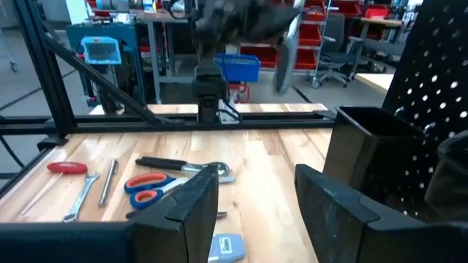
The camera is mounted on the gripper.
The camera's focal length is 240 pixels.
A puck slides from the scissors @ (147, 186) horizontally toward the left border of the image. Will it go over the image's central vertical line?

no

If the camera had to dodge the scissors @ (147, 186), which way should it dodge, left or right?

right

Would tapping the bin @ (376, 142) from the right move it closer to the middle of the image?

yes

